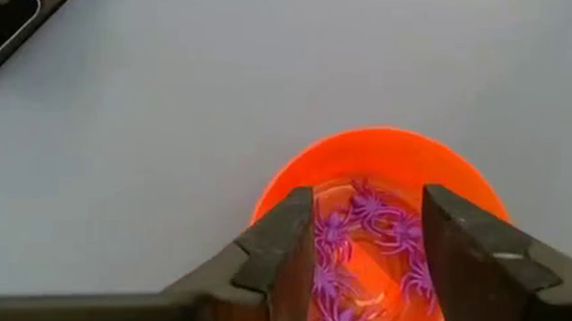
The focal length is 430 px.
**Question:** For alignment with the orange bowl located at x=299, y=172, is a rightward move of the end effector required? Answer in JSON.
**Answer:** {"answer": false}

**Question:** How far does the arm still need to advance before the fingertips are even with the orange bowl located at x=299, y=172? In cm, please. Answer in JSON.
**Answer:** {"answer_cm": 7.6}

